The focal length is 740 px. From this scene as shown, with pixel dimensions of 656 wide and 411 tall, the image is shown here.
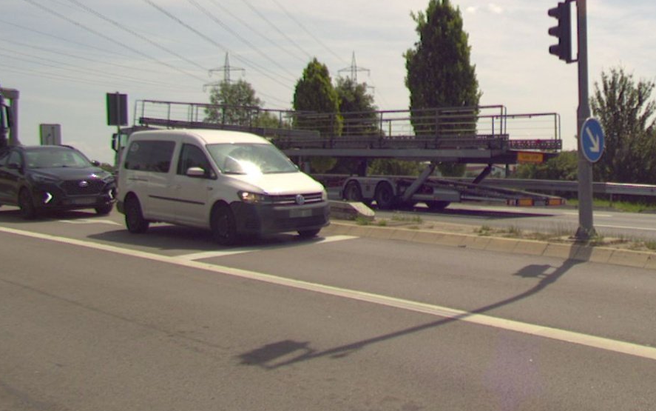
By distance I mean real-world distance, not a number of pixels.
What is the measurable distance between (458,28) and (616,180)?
1104 centimetres

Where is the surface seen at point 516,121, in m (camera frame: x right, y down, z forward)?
(4.54, -1.96, 17.25)

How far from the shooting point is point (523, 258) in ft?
30.5

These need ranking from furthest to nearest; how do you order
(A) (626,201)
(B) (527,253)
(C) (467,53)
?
(C) (467,53) > (A) (626,201) > (B) (527,253)

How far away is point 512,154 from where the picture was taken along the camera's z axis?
1751 cm

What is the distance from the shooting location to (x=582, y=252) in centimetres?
910

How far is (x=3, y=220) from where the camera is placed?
60.4 ft

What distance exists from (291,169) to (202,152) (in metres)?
1.51

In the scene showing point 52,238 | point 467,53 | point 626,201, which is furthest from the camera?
point 467,53

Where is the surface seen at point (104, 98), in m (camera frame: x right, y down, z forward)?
(-6.13, -2.98, 22.11)

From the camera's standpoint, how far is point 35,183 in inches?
703

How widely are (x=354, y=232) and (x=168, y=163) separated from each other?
3.33 m

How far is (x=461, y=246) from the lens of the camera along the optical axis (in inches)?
420

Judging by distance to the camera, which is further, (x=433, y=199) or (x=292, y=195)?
(x=433, y=199)

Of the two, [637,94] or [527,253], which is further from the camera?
[637,94]

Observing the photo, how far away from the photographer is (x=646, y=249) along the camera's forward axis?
8.80 metres

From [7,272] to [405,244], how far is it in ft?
16.9

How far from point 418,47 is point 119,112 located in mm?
16483

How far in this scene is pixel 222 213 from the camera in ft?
39.4

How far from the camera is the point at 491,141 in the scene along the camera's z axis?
18.1 metres

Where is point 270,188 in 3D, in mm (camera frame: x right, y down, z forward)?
(-835, -261, 11714)

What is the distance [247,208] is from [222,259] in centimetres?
124

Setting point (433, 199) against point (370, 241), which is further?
point (433, 199)
